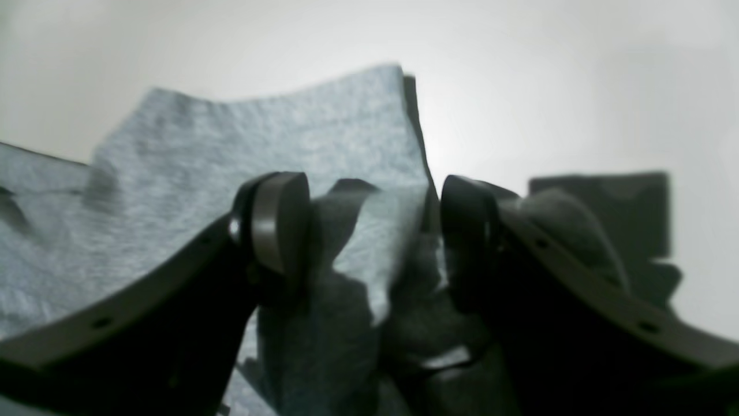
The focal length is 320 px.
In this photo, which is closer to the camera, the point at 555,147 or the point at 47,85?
the point at 555,147

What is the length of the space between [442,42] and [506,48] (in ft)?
0.083

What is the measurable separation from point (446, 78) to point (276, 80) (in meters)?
0.083

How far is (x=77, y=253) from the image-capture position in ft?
0.524

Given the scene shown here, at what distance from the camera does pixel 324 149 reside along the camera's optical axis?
13.0cm

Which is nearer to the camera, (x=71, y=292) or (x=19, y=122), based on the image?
(x=71, y=292)

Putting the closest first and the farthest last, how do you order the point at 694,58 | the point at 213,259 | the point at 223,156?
the point at 213,259
the point at 694,58
the point at 223,156

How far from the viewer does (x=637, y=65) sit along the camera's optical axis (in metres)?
0.110

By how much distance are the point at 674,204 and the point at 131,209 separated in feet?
0.753

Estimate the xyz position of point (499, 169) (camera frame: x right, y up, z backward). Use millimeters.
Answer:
(52, 16, -127)

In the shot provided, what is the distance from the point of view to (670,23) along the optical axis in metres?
0.106

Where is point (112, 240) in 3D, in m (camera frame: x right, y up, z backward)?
(-0.128, -0.016, -0.156)

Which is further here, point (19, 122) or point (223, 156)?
point (19, 122)

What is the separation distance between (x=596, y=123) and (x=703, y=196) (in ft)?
0.138

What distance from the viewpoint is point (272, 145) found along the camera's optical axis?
5.47 inches

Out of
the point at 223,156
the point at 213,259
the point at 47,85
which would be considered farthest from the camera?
the point at 47,85

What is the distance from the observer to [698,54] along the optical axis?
0.342 ft

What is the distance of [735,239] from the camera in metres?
0.104

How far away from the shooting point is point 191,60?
175 mm

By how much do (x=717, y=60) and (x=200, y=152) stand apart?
0.203 metres

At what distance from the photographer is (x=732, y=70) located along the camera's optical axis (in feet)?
0.333

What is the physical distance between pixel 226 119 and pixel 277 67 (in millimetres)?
37

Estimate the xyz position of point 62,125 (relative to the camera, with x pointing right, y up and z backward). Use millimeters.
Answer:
(-214, 58, -217)
